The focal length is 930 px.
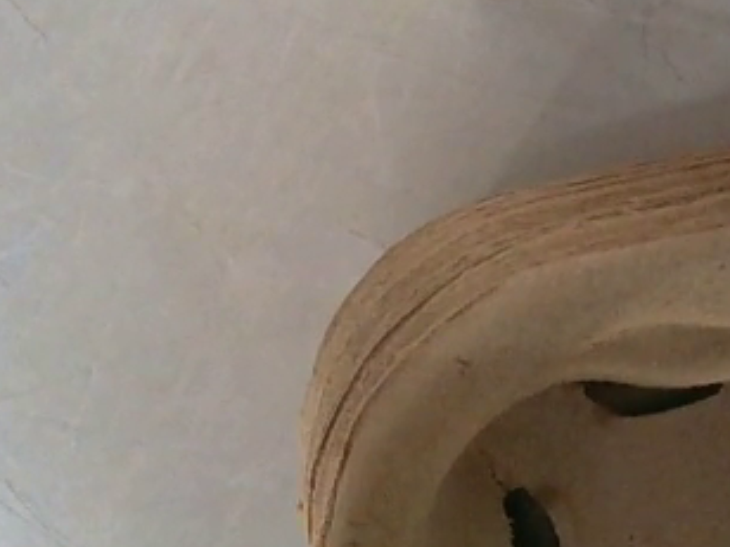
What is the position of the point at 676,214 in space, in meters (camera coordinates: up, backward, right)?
(0.006, -0.093, 0.032)

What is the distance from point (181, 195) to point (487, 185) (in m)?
0.055

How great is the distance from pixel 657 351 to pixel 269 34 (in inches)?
3.95

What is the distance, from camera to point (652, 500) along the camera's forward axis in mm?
143

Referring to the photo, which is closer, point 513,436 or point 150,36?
point 513,436

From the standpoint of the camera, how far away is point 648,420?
0.142m

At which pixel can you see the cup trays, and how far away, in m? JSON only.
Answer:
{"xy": [724, 268], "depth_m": 0.084}

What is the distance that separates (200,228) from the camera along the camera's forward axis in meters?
0.170

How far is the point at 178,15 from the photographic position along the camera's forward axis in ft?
0.529

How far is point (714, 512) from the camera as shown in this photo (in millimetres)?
143

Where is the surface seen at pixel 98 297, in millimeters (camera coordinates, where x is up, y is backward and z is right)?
(-4, -171, -47)

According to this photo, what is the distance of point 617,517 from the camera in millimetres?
143

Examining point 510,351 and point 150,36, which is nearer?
point 510,351

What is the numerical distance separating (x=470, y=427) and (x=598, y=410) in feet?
0.203

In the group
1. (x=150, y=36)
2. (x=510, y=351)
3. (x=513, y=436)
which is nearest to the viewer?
(x=510, y=351)

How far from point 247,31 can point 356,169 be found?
0.098 feet

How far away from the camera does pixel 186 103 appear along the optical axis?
6.49 inches

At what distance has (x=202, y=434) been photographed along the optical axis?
7.05 inches
